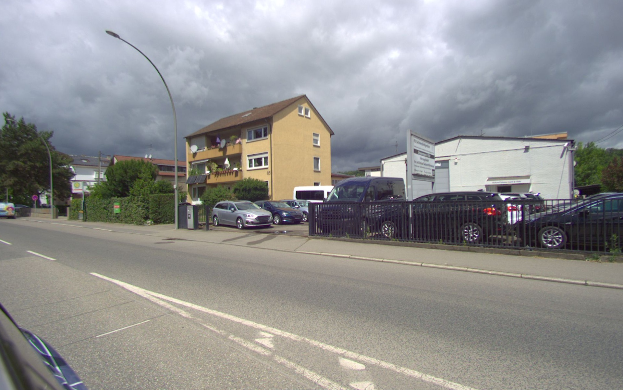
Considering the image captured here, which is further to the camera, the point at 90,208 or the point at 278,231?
the point at 90,208

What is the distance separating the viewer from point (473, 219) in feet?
29.6

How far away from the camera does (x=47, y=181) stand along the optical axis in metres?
43.0

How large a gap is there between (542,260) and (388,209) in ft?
14.5

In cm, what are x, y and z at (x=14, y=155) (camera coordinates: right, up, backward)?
(-3744, 483, -4143)

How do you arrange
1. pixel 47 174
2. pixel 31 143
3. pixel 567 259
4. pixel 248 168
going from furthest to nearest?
pixel 47 174, pixel 31 143, pixel 248 168, pixel 567 259

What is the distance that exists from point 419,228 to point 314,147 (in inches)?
1037

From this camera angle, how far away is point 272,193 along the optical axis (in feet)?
101

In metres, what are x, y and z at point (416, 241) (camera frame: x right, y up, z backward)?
(3.56, -1.51, -10.51)

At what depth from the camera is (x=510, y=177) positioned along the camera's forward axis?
85.4 ft

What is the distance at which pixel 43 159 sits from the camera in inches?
1621

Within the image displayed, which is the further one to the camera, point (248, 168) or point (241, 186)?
point (248, 168)

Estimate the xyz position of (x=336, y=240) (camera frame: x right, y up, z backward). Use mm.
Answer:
(1074, -1645, -11702)

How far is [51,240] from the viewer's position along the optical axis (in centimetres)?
1412

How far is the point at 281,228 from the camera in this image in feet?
56.3

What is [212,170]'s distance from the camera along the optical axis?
35.4 metres

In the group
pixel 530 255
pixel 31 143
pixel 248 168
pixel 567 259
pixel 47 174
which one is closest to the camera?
pixel 567 259

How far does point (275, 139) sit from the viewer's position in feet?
101

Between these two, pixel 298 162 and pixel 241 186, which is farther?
pixel 298 162

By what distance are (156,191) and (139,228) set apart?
3.49 m

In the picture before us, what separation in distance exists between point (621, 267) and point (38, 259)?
1396 centimetres

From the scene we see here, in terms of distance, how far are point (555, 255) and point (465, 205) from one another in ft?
9.03

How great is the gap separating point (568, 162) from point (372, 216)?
2154 centimetres
